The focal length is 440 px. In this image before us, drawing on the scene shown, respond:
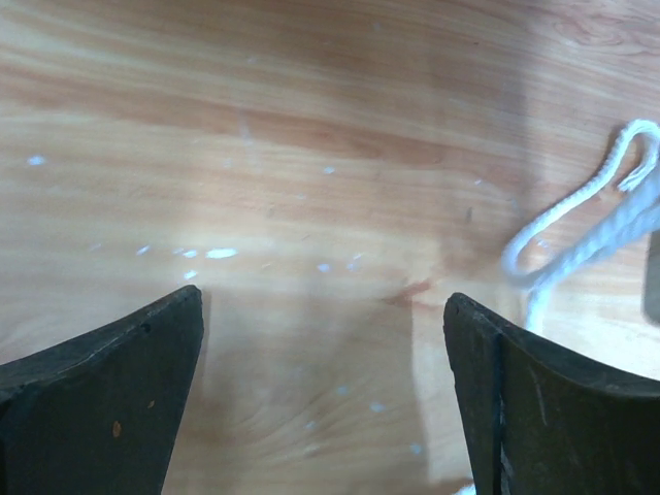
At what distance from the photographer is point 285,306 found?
0.16m

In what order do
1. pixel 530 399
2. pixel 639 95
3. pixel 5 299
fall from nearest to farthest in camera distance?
pixel 530 399 < pixel 5 299 < pixel 639 95

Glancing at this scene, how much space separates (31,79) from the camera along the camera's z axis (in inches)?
6.32

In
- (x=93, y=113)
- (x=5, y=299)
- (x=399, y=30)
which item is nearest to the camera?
(x=5, y=299)

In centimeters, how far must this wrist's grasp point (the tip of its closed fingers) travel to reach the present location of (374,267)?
3.3

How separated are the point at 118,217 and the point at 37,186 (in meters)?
0.03

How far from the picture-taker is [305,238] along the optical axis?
0.560 feet

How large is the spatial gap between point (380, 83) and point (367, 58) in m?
0.01

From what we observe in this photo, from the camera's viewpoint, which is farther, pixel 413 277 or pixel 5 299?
pixel 413 277

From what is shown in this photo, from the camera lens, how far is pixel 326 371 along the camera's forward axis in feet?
0.53

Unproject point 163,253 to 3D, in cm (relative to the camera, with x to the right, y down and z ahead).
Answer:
(-5.8, 0.2, 15.7)

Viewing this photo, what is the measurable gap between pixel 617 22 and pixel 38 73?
29.4 centimetres

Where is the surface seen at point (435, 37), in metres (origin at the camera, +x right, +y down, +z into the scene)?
(0.051, -0.102, 0.212)

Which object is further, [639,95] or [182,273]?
[639,95]

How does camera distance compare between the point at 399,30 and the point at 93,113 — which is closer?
the point at 93,113

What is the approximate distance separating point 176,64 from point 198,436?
0.14 m

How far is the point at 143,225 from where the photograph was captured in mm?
158

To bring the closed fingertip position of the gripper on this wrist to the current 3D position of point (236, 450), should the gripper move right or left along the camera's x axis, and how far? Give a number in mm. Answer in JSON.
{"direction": "left", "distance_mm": 28}

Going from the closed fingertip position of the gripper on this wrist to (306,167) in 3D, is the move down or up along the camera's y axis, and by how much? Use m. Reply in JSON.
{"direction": "up", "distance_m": 0.049}

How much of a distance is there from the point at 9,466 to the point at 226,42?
0.17 m

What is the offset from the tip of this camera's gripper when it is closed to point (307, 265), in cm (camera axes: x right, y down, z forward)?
(-0.6, -1.0, 1.9)

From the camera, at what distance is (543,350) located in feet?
0.30

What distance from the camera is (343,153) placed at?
0.18 metres

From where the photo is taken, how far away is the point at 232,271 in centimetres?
16.1

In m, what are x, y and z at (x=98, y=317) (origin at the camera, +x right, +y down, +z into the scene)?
(-0.076, 0.023, 0.147)

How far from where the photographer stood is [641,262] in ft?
0.68

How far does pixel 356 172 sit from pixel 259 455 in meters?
0.11
